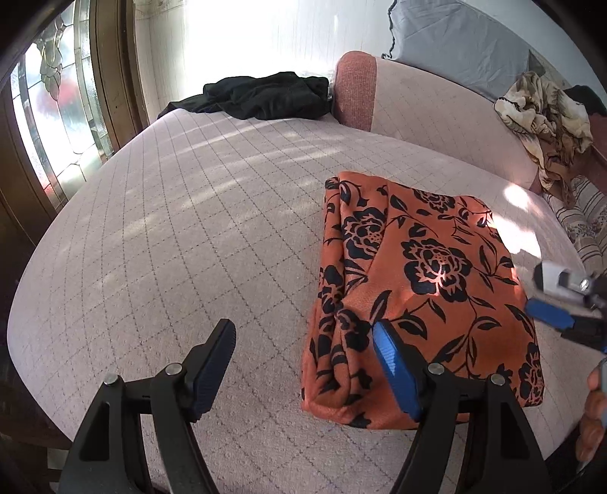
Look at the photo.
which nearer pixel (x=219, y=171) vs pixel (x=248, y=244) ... Pixel (x=248, y=244).
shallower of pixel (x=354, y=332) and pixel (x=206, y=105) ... Pixel (x=354, y=332).
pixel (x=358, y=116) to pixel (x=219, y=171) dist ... 41.2 cm.
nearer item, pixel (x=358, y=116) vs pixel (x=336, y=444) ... Pixel (x=336, y=444).
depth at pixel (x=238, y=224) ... 25.8 cm.
